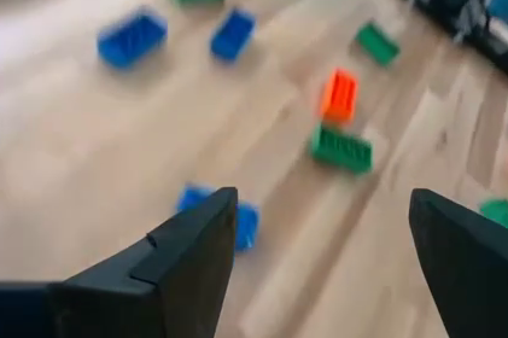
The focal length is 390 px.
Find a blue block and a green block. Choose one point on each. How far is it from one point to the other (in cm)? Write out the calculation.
Blue block: pixel (136, 35), depth: about 37.7 cm
Green block: pixel (337, 149), depth: about 40.7 cm
Offset across the image: about 22.6 cm
Depth offset = 40.7 - 37.7 = 3.0 cm
Straight-line distance = sqrt(offset across the image^2 + depth offset^2) = sqrt(22.6^2 + 3.0^2) = 22.8 cm
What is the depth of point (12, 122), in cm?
30.6
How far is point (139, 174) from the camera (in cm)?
32.6
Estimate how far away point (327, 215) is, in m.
0.381
